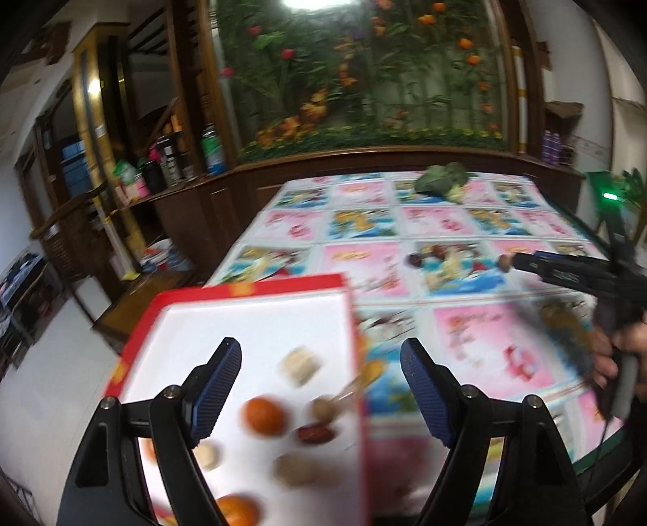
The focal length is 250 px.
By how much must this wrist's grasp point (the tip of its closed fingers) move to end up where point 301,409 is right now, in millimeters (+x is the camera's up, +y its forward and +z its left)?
(-76, 51, 15)

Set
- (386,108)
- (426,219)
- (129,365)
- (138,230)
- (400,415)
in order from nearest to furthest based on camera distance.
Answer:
(400,415), (129,365), (426,219), (386,108), (138,230)

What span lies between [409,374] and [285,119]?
1.47 metres

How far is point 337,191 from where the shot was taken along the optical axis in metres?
0.61

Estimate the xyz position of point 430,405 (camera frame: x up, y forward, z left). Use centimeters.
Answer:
(-4.7, 7.4, -3.9)

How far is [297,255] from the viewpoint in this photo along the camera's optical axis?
1.304ft

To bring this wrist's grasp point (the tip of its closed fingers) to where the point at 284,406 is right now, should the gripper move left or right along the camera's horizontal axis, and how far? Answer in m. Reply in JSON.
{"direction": "left", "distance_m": 0.030}

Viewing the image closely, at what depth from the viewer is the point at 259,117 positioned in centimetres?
124.2

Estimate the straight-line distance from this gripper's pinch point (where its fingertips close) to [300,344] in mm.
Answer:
115

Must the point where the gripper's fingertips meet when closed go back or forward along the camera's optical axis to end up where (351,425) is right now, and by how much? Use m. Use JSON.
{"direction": "forward", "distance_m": 0.034}

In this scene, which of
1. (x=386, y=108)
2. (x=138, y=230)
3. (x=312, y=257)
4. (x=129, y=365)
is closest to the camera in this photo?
(x=129, y=365)

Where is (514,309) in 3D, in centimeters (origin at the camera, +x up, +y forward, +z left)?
(-4.3, 23.5, -23.7)

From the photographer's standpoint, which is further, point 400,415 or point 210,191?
point 210,191

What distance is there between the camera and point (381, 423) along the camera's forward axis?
171 mm

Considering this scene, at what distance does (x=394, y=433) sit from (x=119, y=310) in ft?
3.58

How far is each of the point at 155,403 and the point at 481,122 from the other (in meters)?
1.73

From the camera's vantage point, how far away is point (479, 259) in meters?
0.32

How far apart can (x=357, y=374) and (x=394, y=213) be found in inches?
15.12

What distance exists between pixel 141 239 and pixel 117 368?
196.2cm

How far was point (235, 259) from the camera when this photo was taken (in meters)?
0.40

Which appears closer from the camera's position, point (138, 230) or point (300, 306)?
point (300, 306)

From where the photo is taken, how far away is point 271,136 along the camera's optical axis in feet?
4.25

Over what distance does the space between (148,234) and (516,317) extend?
2.30 meters

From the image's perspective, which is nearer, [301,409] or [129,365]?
[301,409]

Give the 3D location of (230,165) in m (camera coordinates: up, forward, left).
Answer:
(0.664, 1.355, 0.556)

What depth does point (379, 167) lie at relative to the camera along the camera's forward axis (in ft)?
4.13

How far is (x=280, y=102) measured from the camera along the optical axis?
3.854ft
